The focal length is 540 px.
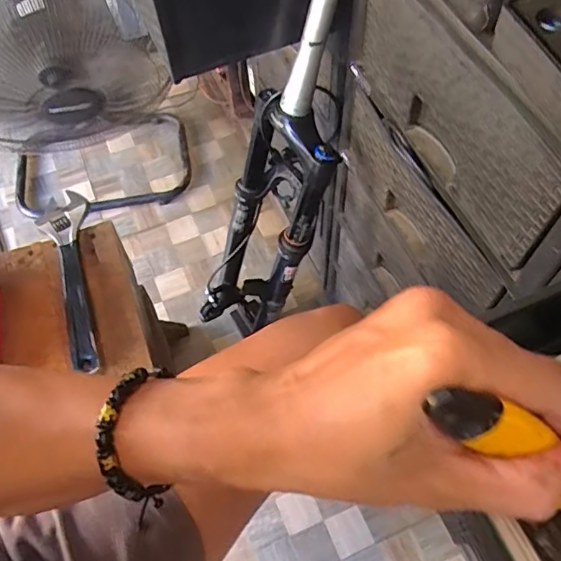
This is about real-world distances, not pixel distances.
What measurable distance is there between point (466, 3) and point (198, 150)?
1.08 metres

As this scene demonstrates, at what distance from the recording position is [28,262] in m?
0.75

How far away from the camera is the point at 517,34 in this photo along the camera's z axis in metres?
0.37

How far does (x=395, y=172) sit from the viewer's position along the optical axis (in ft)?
2.06

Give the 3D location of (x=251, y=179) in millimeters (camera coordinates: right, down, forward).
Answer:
(-47, -162, 865)

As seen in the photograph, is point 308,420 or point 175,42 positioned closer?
point 308,420

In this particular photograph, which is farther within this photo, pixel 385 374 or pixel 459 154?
pixel 459 154

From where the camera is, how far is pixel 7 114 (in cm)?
108.6

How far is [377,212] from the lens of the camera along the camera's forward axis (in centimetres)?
75.1

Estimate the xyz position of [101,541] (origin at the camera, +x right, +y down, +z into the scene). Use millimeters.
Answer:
(-142, 207, 428)

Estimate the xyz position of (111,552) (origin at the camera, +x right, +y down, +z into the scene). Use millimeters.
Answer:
(-134, 215, 429)

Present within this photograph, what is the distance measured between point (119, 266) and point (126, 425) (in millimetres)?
533

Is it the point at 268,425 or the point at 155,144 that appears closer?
the point at 268,425

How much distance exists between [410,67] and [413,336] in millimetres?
415

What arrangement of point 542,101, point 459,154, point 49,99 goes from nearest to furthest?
point 542,101 → point 459,154 → point 49,99

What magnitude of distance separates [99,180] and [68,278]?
0.71 metres

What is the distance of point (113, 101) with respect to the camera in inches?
43.01

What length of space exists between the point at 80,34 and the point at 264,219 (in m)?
0.55

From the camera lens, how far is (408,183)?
605 millimetres

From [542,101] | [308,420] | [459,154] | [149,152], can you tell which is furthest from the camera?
[149,152]

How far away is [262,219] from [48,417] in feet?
3.52

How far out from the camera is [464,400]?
183mm

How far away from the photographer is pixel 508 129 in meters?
0.43
